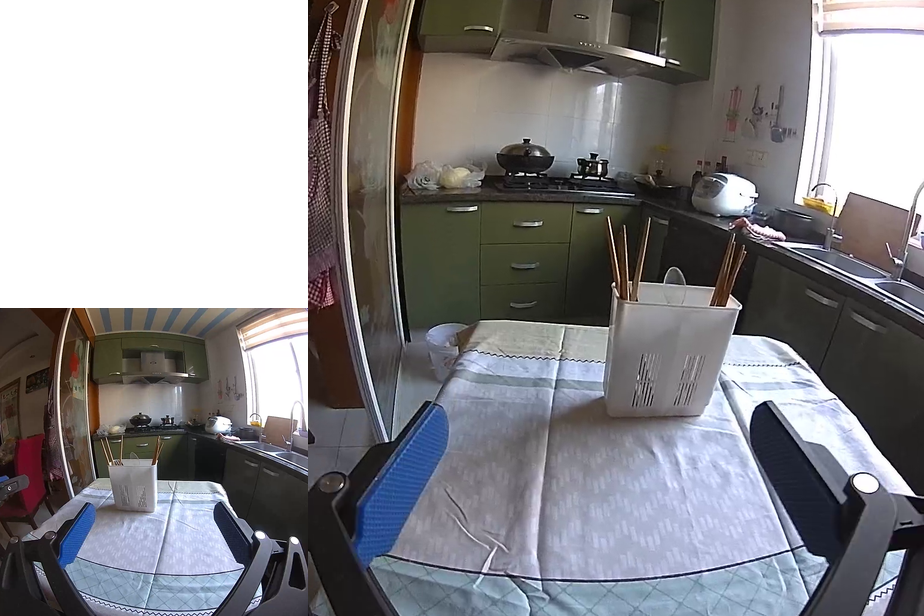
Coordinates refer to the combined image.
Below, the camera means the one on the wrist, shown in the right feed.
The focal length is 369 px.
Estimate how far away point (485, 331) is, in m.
0.595
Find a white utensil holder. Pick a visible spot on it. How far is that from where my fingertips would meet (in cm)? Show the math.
Where the fingertips would meet: pixel (597, 400), depth ≈ 13.1 cm
White utensil holder: pixel (671, 354), depth ≈ 40.2 cm
Ahead = object depth − fingertip depth = 40.2 − 13.1 = 27.1 cm
Right of the fingertips ≈ 8.2 cm
Down from the fingertips ≈ 2.1 cm
Distance = √(ahead² + right² + down²) = √(27.1² + 8.2² + 2.1²) = 28.4 cm
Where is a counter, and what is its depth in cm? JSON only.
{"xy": [766, 250], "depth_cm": 118.5}
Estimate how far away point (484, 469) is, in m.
0.335
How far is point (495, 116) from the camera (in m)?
1.957
